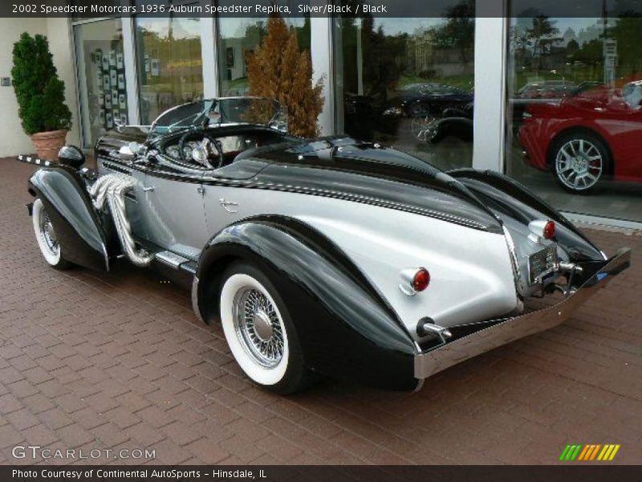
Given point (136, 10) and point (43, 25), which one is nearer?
point (136, 10)

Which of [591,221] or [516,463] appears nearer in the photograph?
[516,463]

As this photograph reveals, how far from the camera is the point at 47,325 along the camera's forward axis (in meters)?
4.63

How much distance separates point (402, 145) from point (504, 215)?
5.13 m

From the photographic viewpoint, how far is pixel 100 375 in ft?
12.5

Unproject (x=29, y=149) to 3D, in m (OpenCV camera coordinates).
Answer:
(-6.99, -2.20, 15.40)

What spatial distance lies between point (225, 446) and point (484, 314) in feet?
4.73

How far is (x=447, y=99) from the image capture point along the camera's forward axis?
818 cm

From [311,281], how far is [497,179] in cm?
195

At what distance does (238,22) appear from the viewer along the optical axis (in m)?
10.6

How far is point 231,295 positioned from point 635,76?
5.16 meters

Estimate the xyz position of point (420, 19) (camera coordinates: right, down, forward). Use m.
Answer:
(1.29, -2.87, 8.34)

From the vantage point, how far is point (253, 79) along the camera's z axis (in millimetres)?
8664

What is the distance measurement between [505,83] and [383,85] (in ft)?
6.70

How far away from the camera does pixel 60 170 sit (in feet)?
18.1

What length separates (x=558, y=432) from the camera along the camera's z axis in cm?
306

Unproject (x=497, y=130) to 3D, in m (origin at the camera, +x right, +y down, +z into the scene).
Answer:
(2.06, -1.28, 7.48)

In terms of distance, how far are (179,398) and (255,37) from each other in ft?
26.6

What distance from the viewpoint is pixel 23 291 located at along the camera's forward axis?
214 inches

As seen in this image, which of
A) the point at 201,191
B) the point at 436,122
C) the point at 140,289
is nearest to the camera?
the point at 201,191

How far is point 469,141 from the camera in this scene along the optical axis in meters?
7.95

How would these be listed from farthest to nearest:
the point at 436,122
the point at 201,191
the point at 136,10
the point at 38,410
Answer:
the point at 136,10
the point at 436,122
the point at 201,191
the point at 38,410

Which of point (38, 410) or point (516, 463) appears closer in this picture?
point (516, 463)
